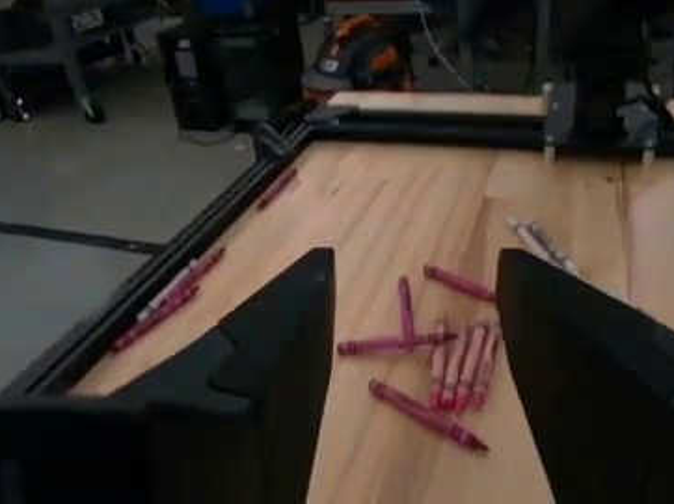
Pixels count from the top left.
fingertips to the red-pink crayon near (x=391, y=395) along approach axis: 23.3 cm.
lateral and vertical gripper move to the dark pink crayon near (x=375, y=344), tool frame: Left: 0.9 cm; down: 21.7 cm.
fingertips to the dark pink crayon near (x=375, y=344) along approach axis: 28.2 cm.
